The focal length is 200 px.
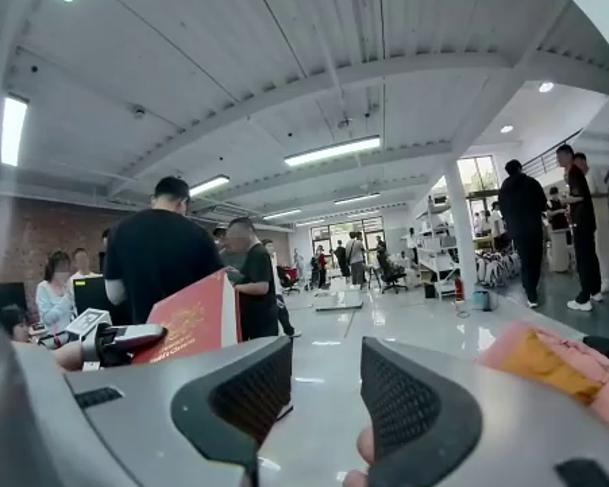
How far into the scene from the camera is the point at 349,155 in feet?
11.234

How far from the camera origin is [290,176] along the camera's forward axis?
3899mm

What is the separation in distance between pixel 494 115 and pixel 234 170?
3.985 metres

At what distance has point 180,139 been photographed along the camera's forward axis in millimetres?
2163

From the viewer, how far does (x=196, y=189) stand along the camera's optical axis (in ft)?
10.182

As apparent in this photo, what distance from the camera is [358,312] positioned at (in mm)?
3816

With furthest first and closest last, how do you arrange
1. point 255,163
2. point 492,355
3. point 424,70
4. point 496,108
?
point 255,163 > point 496,108 > point 424,70 > point 492,355

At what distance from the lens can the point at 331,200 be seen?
4776mm

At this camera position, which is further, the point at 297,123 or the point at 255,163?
the point at 255,163

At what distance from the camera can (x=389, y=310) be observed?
3515mm

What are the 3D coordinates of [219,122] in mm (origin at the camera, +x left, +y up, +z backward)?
(927, 1273, -1933)

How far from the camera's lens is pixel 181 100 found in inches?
65.41

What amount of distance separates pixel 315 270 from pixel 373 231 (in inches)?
68.64

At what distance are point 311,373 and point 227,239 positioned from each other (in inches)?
65.75

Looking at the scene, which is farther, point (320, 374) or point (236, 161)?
point (236, 161)

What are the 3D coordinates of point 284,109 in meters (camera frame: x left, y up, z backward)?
(0.258, 1.496, -2.066)

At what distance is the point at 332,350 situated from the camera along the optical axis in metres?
2.507

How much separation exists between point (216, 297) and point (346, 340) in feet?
9.327

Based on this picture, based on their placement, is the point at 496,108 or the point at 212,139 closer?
the point at 496,108

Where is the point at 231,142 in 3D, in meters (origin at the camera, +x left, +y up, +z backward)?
(1.023, 1.376, -2.602)

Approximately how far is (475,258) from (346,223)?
3015 mm

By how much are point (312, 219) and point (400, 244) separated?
7.686 ft

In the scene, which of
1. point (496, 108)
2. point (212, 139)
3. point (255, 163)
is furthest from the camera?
point (255, 163)
